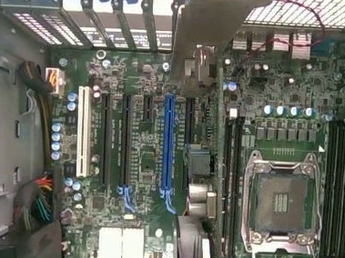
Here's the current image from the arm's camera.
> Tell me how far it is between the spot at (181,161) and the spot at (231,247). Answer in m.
0.101 m
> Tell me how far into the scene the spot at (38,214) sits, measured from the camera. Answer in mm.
315 mm
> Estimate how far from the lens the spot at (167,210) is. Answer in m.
0.353 m
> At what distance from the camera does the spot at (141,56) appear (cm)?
36.1 cm
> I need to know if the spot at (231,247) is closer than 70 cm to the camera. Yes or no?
Yes
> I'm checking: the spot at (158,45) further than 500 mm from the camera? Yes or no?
No
